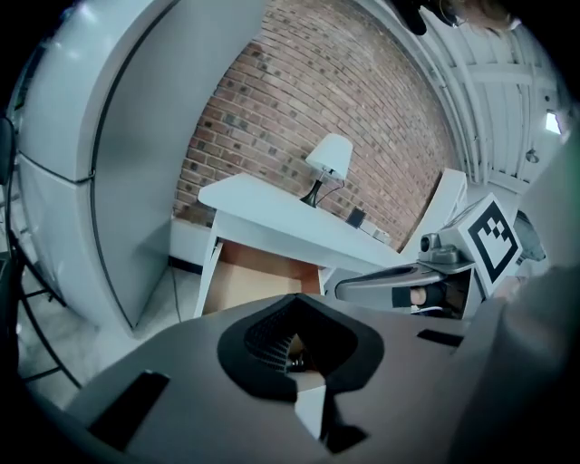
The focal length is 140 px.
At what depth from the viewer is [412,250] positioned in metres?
1.215

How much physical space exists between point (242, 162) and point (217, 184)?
50.5cm

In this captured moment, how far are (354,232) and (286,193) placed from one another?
0.397m

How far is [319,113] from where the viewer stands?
0.616m

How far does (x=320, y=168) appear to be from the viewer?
0.636 metres

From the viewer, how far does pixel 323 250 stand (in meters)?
0.313

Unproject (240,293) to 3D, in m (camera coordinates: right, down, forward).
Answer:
(-0.134, 0.169, 0.330)

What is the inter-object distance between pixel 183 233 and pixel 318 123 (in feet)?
3.230

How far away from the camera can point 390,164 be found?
0.866 metres

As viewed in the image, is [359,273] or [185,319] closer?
[359,273]

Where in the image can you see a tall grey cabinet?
[99,180]

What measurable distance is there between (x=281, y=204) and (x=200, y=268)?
780 mm

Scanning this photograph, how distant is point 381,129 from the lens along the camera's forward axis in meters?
0.724

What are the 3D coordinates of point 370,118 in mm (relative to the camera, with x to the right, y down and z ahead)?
(516, -730, 676)

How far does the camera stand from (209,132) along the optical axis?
53.4 centimetres

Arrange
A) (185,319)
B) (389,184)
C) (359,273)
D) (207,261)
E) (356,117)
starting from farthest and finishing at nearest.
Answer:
(389,184), (356,117), (185,319), (359,273), (207,261)

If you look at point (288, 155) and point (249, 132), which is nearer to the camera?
point (249, 132)

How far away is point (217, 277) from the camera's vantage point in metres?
0.322
